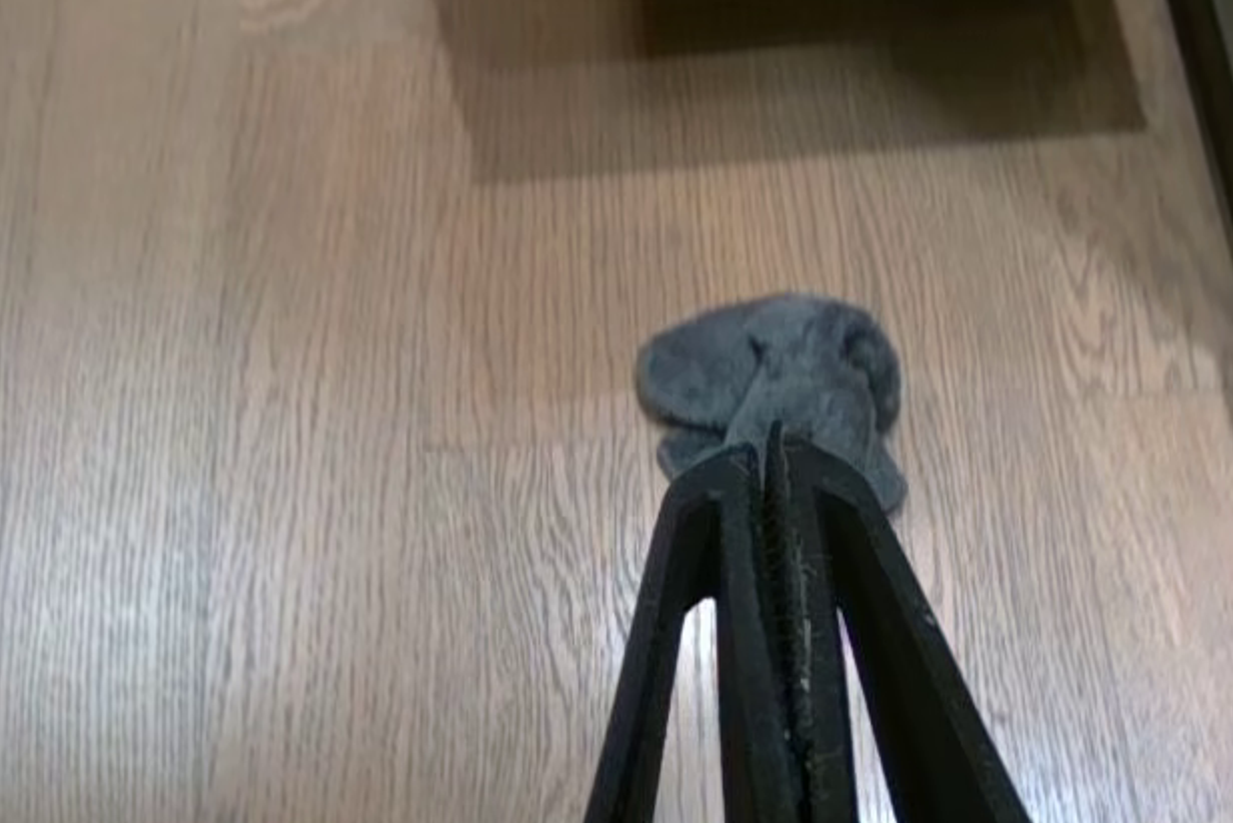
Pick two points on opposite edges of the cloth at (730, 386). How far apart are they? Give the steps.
Actual size ≈ 15.1 cm
Edge pixels: (637, 374), (899, 410)
Apparent size = sqrt((899 - 637)^2 + (410 - 374)^2) = 264 px
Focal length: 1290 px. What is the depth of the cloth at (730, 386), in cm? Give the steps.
Distance = focal length * actual size / apparent size = 1290 * 15.1 / 264 = 73.8 cm
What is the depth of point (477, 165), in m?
0.823
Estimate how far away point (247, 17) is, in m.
0.872
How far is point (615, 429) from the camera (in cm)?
75.4
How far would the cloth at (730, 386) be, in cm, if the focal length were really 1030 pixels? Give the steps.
Distance = focal length * actual size / apparent size = 1030 * 15.1 / 264 = 58.9 cm
